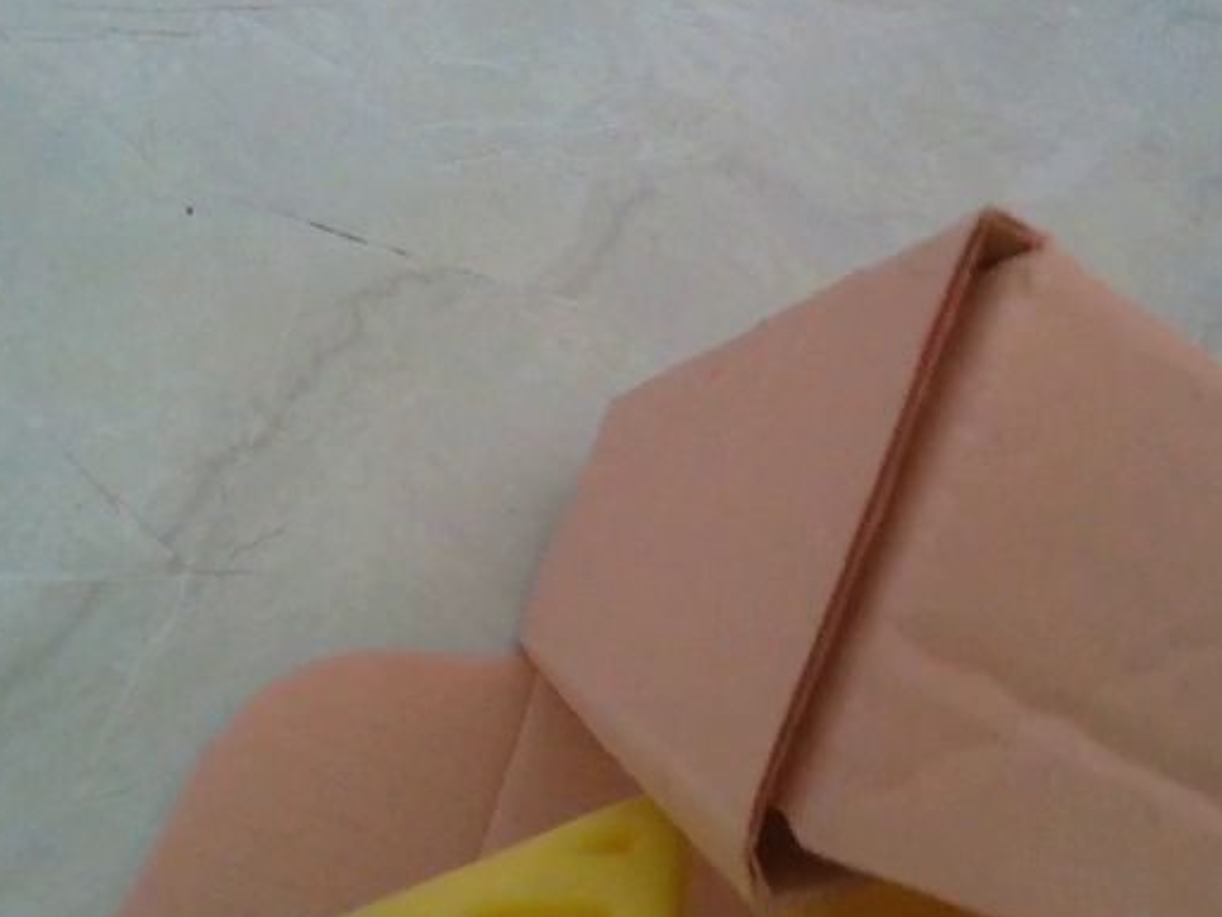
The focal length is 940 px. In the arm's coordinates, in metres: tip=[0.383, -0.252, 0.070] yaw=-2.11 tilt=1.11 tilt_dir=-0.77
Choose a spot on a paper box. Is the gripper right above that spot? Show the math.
Paper box: at (951, 591)
Spot straight below the gripper: (724, 842)
Offset right in the image ≈ -0.010 m (measured parallel to the ground, though from here the point appears right of the landing spot)
Offset up in the image ≈ 0.001 m
Image right, in the arm's axes = (cos(yaw), sin(yaw)) = (cos(-2.11), sin(-2.11)) = (-0.513, -0.858)
Image up, in the arm's axes = (-sin(yaw), cos(yaw)) = (0.858, -0.513)
Move = offset right × image right + offset up × image up = -0.010 × (-0.513, -0.858) + 0.001 × (0.858, -0.513) = (0.006, 0.008) m
Target = tip + move = (0.383, -0.252) + (0.006, 0.008) = (0.389, -0.244) m
Length of the move = √(0.006² + 0.008²) = 0.010 m
Lined up (within 0.02 m)? 0.010 < 0.02, so yes
